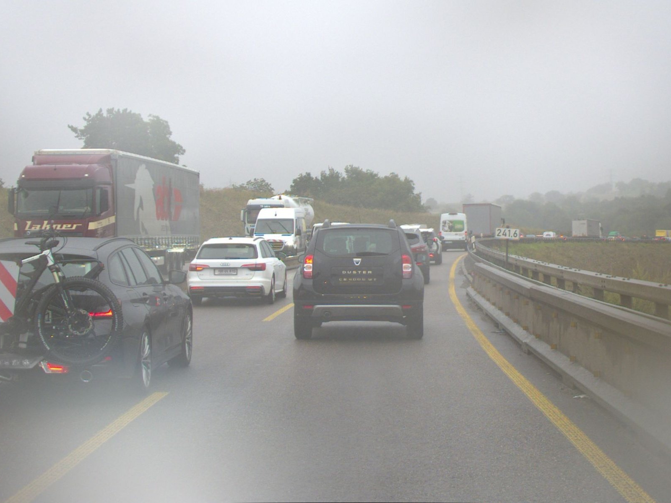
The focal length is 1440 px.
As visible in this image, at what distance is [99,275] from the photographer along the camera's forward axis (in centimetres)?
1113

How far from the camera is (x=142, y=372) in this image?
11.3 meters

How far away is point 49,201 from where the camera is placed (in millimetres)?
11113

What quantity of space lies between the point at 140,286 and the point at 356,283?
8.04m

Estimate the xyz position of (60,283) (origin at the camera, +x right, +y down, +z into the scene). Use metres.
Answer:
(-2.13, 0.24, 11.14)

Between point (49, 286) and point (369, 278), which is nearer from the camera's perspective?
point (49, 286)

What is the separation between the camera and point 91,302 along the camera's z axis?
11.2 m

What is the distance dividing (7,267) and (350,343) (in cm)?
855

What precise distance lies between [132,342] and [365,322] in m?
7.93

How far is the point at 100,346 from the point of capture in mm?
11113

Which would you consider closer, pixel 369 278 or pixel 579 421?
pixel 579 421

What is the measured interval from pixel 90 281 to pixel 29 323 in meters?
0.62

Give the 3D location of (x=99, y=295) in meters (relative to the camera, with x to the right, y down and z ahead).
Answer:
(-1.82, 0.34, 11.14)

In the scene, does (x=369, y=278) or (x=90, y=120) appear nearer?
(x=90, y=120)

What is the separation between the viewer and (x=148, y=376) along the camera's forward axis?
11.1m

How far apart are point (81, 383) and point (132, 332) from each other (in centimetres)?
55

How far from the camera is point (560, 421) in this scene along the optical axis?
11416mm

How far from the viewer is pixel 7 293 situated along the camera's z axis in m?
11.0

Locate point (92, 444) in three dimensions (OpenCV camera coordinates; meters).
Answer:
(-1.86, 1.46, 11.00)

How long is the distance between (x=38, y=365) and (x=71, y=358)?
282mm

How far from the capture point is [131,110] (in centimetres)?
1121
